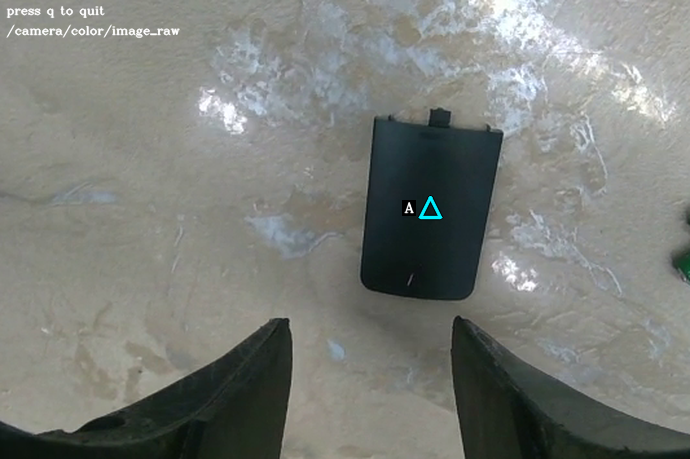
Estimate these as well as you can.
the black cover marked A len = 6.0 centimetres
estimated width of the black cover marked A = 3.8 centimetres
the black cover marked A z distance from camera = 15.8 centimetres
